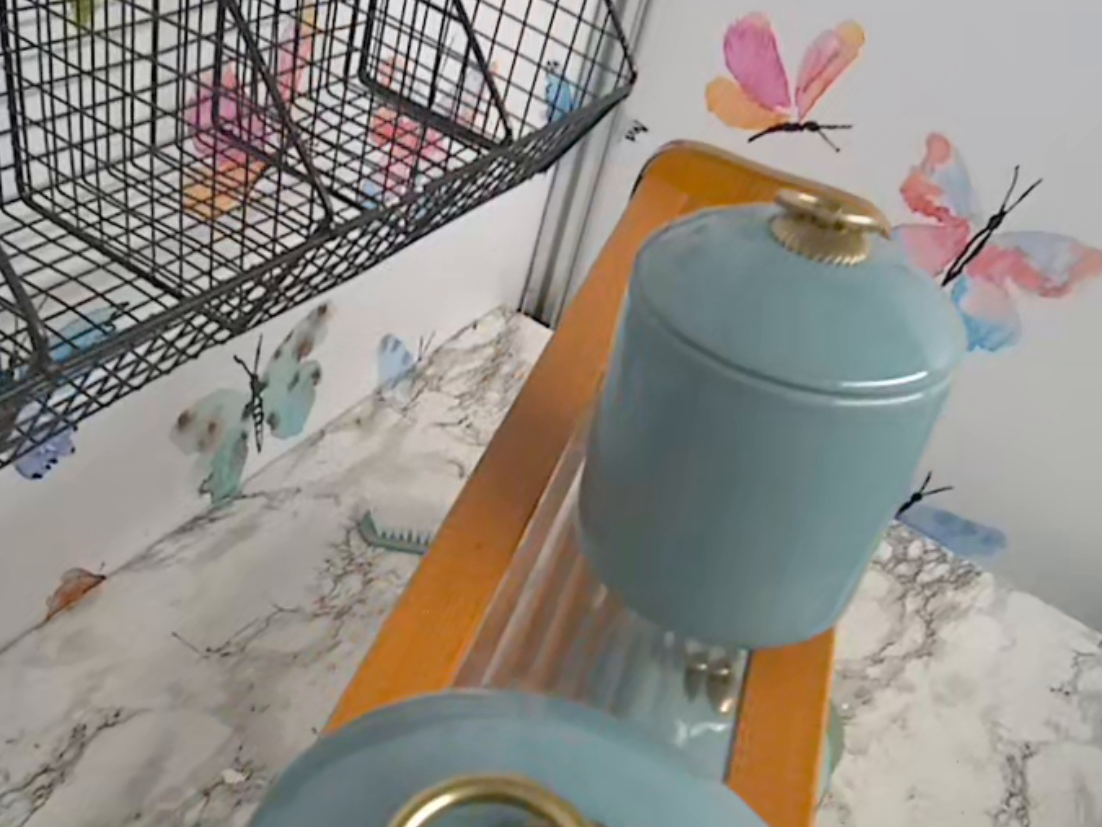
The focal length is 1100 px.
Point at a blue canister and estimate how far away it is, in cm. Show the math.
Location: (788, 348)
Edge pixels: (611, 357), (917, 471)
Size in pixels = √((917 − 611)² + (471 − 357)²) = 327 px
Real size ≈ 7.2 cm
Depth = focal length × real size ÷ size in pixels = 1100 × 7.2 ÷ 327 = 24.2 cm
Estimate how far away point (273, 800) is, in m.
0.13
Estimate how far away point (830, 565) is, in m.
0.26
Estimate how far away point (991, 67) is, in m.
0.75
